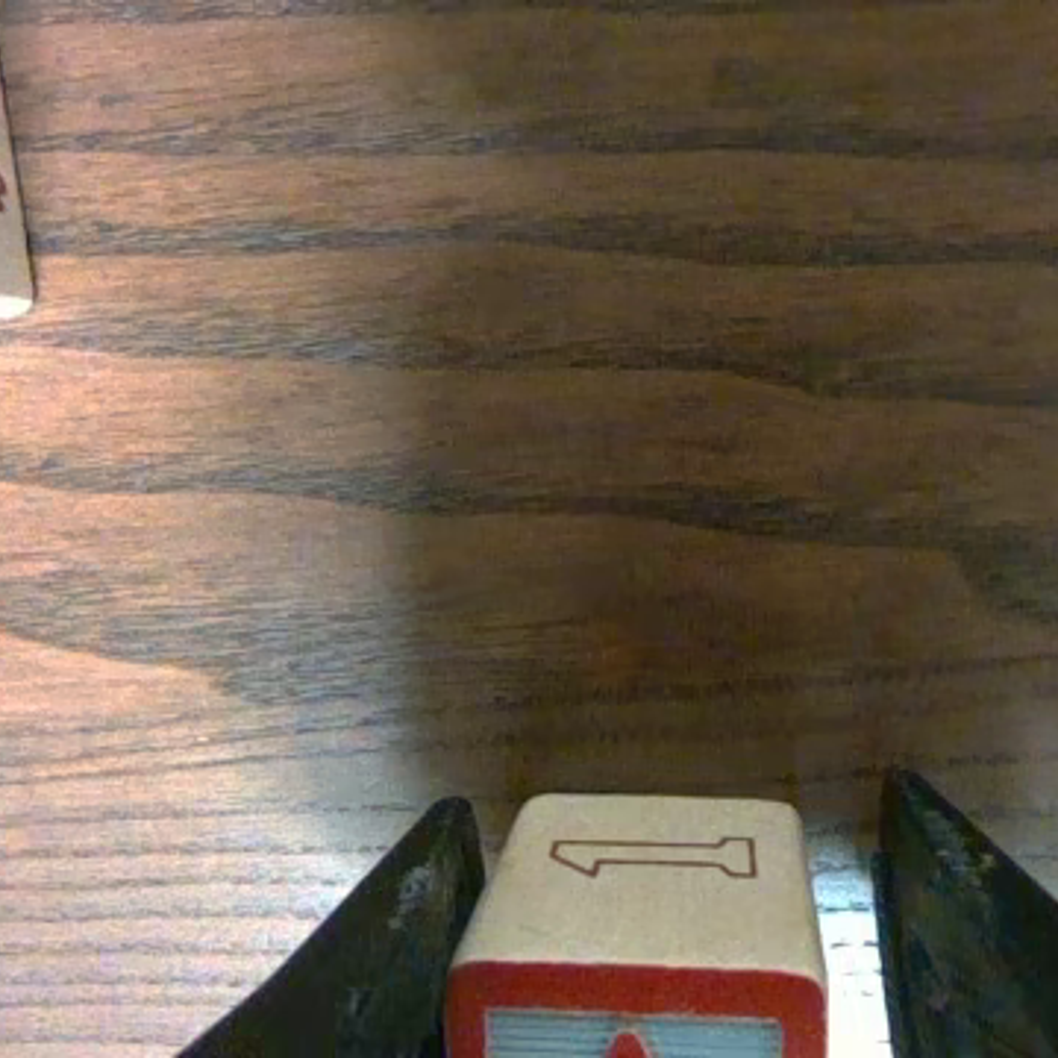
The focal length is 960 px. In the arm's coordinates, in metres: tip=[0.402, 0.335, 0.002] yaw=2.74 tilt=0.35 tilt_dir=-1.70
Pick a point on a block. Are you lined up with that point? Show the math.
Block: at (642, 941)
Spot straight below the gripper: (653, 874)
Error right in the picture ≈ 0.001 m
Error up in the picture ≈ 0.003 m
Picture right, in the arm's axes = (cos(yaw), sin(yaw)) = (cos(2.74), sin(2.74)) = (-0.920, 0.391)
Picture up, in the arm's axes = (-sin(yaw), cos(yaw)) = (-0.391, -0.920)
Move = error right · picture right + error up · picture up = 0.001 · (-0.920, 0.391) + 0.003 · (-0.391, -0.920) = (-0.002, -0.002) m
New position = tip + move = (0.402, 0.335) + (-0.002, -0.002) = (0.400, 0.333) m
Length of the move = √((-0.002)² + (-0.002)²) = 0.003 m
Lined up (within 0.02 m)? 0.003 < 0.02, so yes
